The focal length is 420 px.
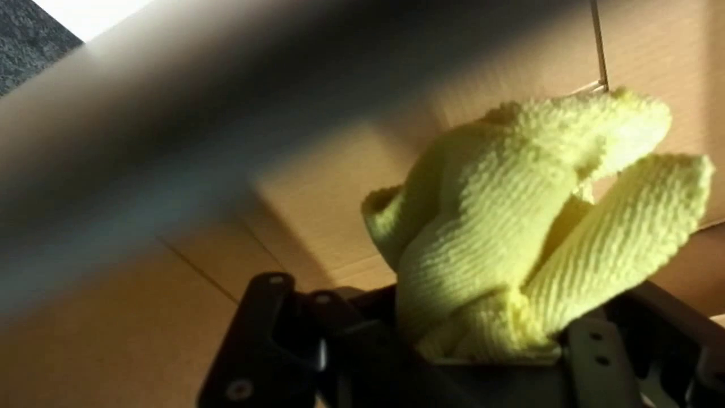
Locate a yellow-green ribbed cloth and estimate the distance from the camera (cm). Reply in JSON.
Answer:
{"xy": [487, 227], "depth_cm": 8.8}

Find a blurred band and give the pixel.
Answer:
[198, 131]

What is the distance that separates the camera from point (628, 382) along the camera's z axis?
0.253 feet

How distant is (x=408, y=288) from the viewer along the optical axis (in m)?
0.10

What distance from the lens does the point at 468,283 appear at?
9.2cm

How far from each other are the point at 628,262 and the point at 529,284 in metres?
0.02

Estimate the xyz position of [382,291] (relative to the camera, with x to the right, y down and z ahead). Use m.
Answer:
(0.005, 0.025, 0.120)

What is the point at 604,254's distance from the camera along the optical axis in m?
0.09

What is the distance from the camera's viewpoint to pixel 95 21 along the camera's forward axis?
247 millimetres

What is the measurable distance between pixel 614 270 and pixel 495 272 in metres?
0.02

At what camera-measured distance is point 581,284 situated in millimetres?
89

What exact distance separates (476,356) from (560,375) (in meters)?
0.02

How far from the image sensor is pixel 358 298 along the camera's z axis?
118 millimetres

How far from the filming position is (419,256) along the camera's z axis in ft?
0.32

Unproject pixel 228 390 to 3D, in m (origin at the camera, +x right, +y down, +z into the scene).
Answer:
(-0.027, 0.037, 0.083)
